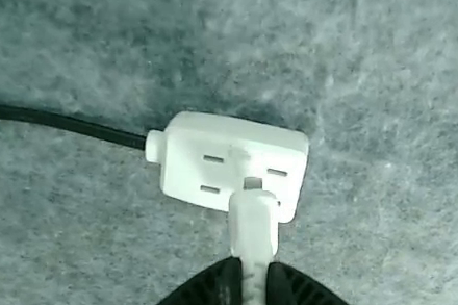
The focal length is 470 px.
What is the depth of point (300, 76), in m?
0.16
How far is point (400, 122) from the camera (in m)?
0.17
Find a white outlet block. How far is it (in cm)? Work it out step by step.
Location: (207, 152)
Edge pixels: (146, 146), (302, 180)
Size in the image = sqrt((302 - 146)^2 + (180 - 146)^2) = 160 px
Real size: about 5.6 cm
Depth = focal length * real size / size in the image = 470 * 5.6 / 160 = 16.4 cm
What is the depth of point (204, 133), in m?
0.16
